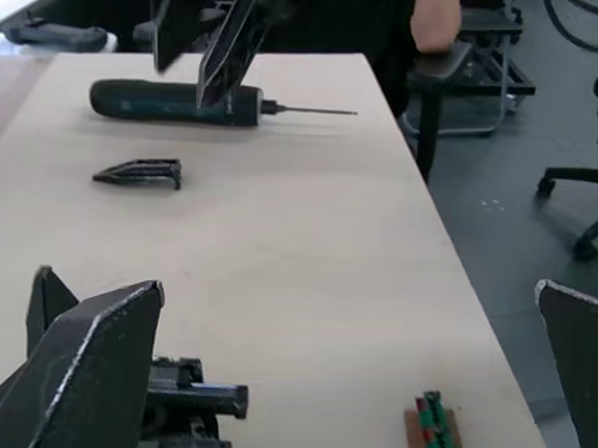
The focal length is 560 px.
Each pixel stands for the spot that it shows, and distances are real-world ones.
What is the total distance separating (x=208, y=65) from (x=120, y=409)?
31.1 cm

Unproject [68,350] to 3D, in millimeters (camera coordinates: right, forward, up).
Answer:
(-29, 68, -16)

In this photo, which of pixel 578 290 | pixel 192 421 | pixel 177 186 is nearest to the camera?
pixel 578 290

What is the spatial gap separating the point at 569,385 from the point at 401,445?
21.4 centimetres

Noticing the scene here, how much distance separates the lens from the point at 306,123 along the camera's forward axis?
58.5 cm

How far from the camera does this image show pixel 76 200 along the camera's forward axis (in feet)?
1.51

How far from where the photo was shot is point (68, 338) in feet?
0.23

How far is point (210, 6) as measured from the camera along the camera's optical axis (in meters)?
0.36

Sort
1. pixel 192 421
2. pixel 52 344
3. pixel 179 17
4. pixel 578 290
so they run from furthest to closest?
pixel 179 17 → pixel 192 421 → pixel 578 290 → pixel 52 344

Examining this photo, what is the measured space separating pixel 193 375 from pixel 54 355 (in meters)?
0.18

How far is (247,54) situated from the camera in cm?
36.5

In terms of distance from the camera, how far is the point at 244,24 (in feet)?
1.15

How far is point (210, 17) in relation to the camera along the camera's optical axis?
14.56 inches

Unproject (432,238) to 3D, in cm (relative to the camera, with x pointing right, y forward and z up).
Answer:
(10.3, 43.0, -1.2)

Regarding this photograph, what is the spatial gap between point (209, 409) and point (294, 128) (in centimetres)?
38.5

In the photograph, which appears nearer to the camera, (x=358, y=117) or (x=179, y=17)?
(x=179, y=17)

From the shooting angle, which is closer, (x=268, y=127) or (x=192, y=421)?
(x=192, y=421)

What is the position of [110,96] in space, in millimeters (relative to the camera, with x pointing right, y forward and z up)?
(-189, 567, 127)

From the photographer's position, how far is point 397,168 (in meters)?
0.52

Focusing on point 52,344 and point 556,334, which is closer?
point 52,344

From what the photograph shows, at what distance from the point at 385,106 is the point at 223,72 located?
0.30 metres

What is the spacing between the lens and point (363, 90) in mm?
657

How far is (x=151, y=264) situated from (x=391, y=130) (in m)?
0.30
